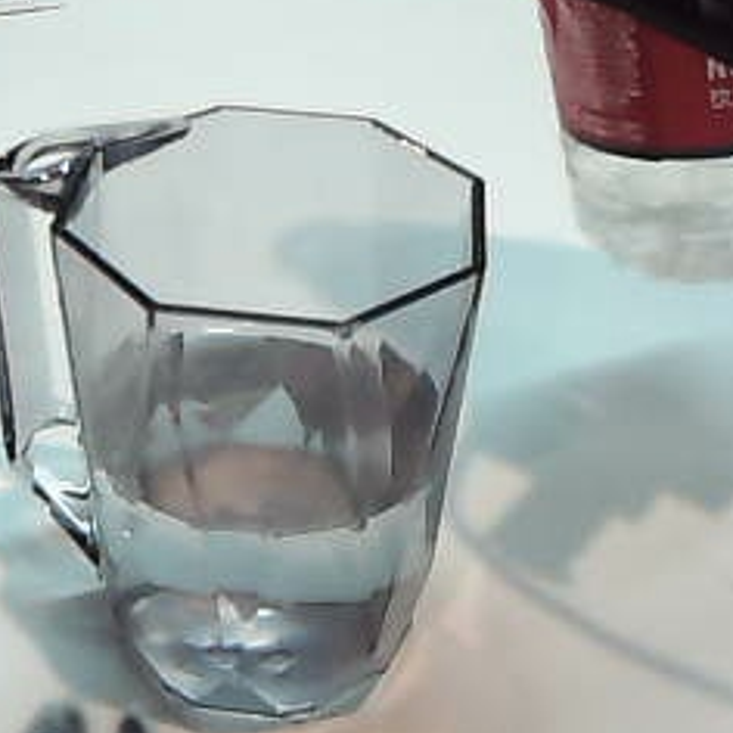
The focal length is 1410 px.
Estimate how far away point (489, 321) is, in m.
0.406
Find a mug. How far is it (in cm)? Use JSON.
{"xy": [218, 451], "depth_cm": 24.5}
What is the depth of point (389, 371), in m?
0.238
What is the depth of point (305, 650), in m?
0.275
